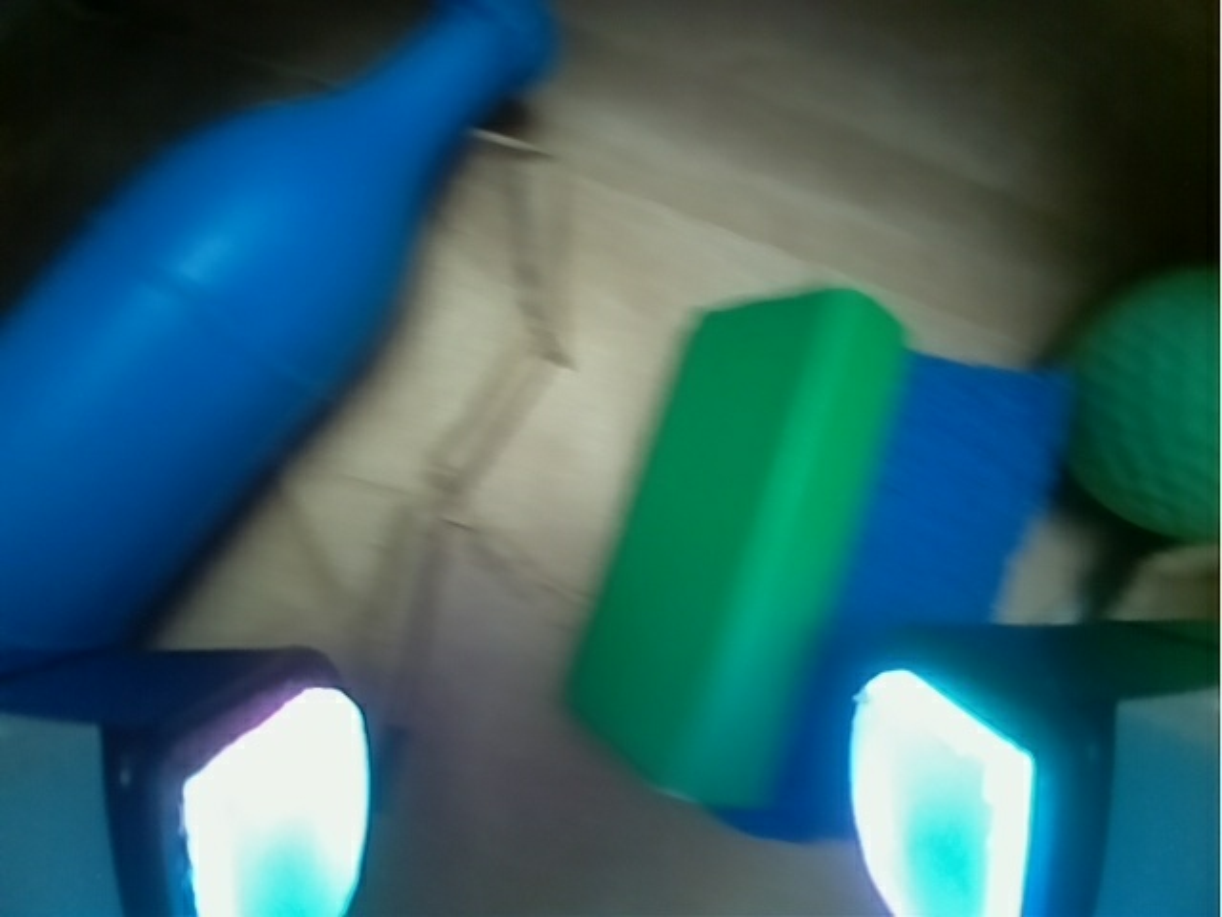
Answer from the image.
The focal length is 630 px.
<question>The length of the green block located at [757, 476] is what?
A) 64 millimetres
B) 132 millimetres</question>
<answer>A</answer>
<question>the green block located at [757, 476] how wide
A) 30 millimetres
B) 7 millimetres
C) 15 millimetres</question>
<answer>A</answer>
